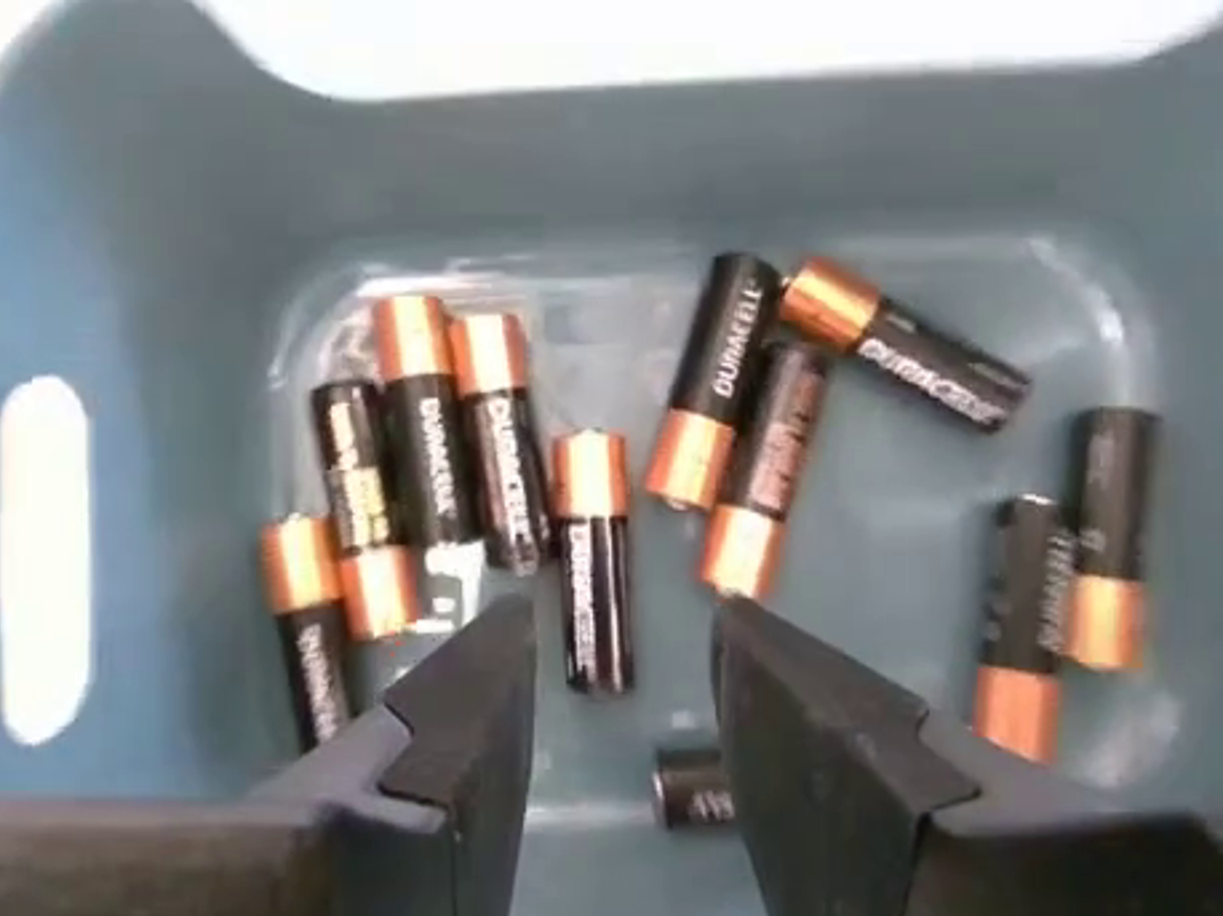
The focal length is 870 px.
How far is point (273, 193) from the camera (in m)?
0.15
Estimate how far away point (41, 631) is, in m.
0.11
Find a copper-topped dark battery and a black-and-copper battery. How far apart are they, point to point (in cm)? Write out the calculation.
Copper-topped dark battery: pixel (375, 559), depth ≈ 16.4 cm
Black-and-copper battery: pixel (839, 308), depth ≈ 16.4 cm
Difference across the image ≈ 10.0 cm
Depth difference = 16.4 − 16.4 = 0.0 cm
Total distance = √(difference across the image² + depth difference²) = √(10.0² + 0.0²) = 10.0 cm
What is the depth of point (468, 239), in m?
0.17
